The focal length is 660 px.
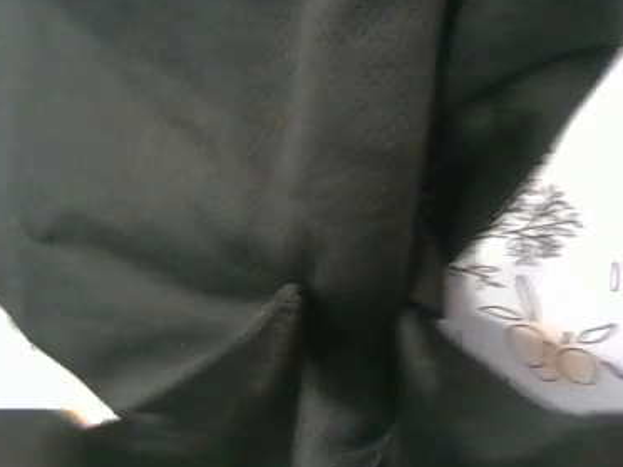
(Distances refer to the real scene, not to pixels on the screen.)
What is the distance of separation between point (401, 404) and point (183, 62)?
0.281 ft

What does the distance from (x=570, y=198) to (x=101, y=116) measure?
0.116 metres

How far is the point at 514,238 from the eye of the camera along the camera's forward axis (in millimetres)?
125

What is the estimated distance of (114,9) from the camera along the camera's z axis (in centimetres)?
15.1

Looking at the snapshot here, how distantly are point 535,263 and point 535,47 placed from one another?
0.140 feet

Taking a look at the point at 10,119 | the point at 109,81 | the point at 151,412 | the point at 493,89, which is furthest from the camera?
the point at 10,119

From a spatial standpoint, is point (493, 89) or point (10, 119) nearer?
point (493, 89)

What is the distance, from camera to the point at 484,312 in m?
0.136

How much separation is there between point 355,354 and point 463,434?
0.199 ft

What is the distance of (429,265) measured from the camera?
131 millimetres

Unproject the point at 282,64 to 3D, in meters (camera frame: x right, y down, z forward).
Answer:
(-0.005, -0.032, 0.125)

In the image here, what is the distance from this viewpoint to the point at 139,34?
0.150 m

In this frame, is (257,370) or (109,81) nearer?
(257,370)

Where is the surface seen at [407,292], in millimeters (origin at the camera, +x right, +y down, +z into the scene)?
(18, 11, 124)

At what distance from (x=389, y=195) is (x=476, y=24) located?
32mm

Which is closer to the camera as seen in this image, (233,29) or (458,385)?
(458,385)

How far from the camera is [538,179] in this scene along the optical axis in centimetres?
11.8

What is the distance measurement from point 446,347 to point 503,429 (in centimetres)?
3.4

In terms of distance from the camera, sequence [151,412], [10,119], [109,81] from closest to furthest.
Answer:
[151,412]
[109,81]
[10,119]

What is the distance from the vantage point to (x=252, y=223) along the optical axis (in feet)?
0.474

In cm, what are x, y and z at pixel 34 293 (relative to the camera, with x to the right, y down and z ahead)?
(-8.8, 1.9, 21.5)

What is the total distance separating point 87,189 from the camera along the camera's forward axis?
18.2 centimetres

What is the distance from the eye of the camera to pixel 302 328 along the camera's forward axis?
5.19 inches
